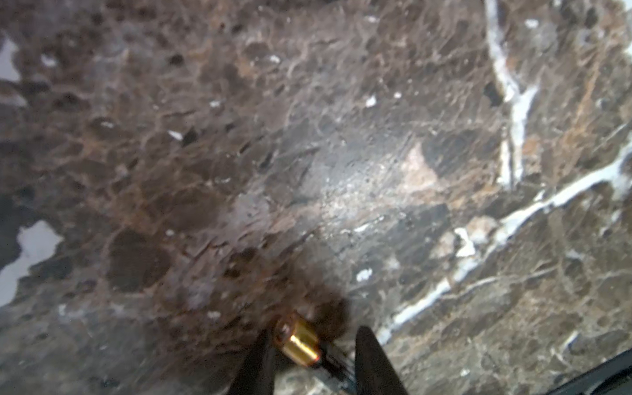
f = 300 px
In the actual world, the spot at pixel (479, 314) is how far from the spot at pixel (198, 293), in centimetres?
10.6 cm
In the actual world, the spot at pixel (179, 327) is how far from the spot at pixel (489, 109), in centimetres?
11.5 cm
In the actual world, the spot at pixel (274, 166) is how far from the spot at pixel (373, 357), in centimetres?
5.5 cm
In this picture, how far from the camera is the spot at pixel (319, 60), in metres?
0.076 m
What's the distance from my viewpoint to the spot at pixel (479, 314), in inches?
4.8 in
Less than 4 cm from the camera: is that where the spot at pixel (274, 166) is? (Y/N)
N
